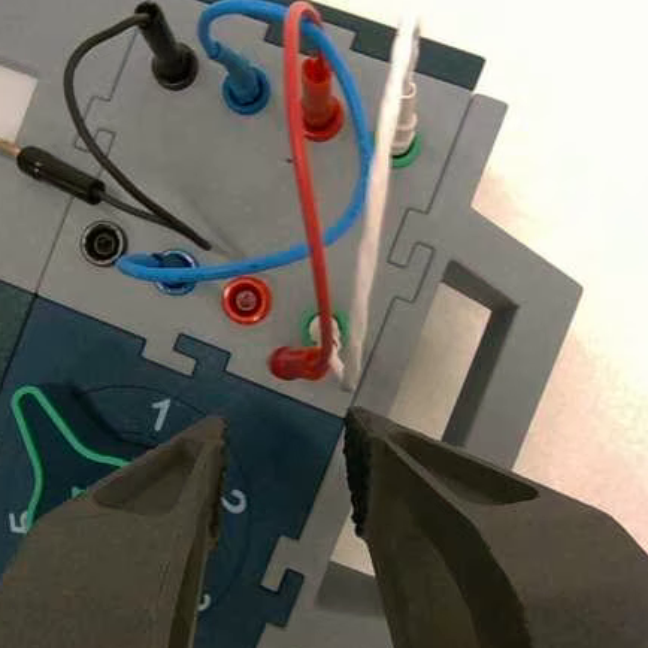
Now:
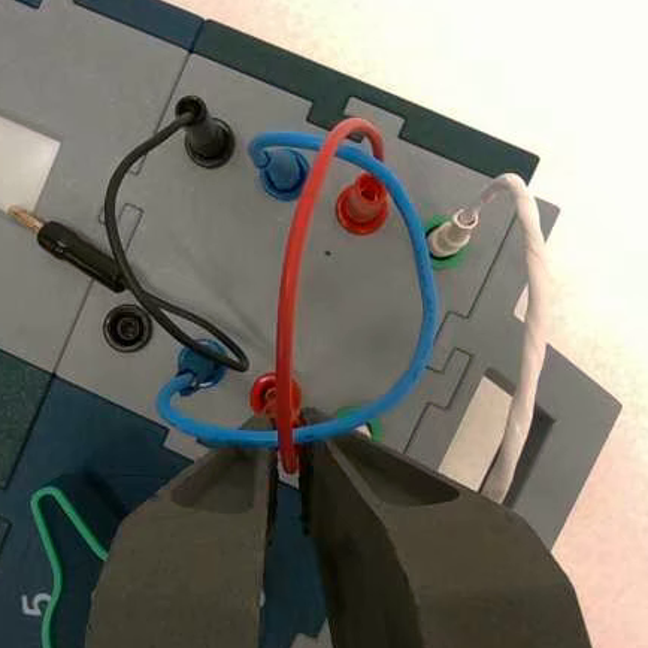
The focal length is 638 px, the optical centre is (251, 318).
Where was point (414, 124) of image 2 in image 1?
[365, 38]
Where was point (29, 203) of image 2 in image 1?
[10, 135]
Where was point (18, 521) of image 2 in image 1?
[4, 439]
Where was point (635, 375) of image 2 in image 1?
[615, 304]
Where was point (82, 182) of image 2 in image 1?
[59, 112]
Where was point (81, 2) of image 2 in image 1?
out of view
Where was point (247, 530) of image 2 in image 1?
on the gripper
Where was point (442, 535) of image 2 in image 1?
on the gripper
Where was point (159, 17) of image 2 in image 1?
out of view
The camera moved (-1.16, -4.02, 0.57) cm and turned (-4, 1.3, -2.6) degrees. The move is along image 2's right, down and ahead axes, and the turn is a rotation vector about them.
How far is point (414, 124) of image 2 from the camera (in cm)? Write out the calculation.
In image 1: (365, 38)
Lens distortion: small
Without the rotation = (365, 38) rotated by (4, -1.3, 2.6) degrees = (368, -10)
Disparity in y = -10 - 124 = -134 px
Pixels from centre = -10 - 318 = -328 px
Depth = (focal length * move down - pixels from centre * move ahead) / disparity = (638 * (-4.02) - (-328) * 0.57) / (-134) = (-2564.76 - (-186.96)) / (-134) = -2377.8 / (-134) = 17.7 cm
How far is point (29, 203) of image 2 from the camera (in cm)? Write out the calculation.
In image 1: (10, 135)
Lens distortion: small
Without the rotation = (10, 135) rotated by (4, -1.3, 2.6) degrees = (-3, 72)
Disparity in y = 72 - 203 = -131 px
Pixels from centre = 72 - 318 = -246 px
Depth = (focal length * move down - pixels from centre * move ahead) / disparity = (638 * (-4.02) - (-246) * 0.57) / (-131) = (-2564.76 - (-140.22)) / (-131) = -2424.54 / (-131) = 18.5 cm
